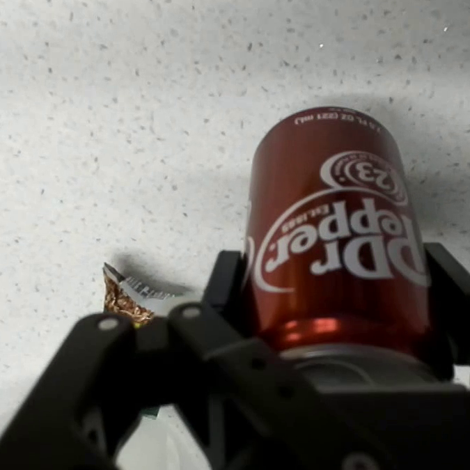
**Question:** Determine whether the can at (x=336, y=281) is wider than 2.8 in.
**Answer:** Nope

